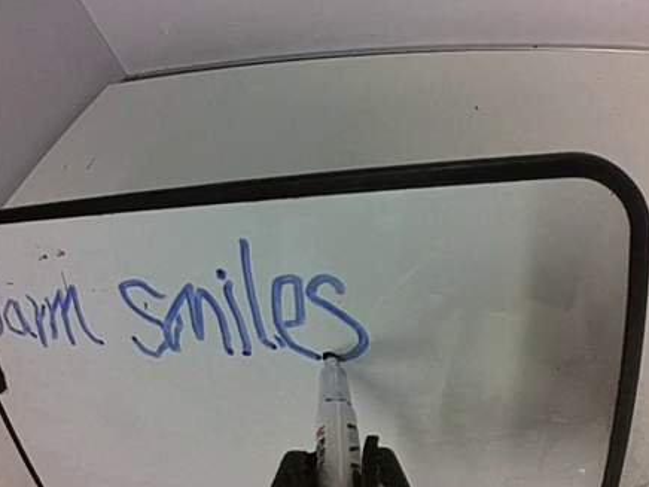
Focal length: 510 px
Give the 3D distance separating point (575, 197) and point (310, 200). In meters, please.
Approximately 0.069 metres
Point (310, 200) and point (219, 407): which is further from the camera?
Point (219, 407)
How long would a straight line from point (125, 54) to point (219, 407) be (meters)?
Approximately 0.793 metres
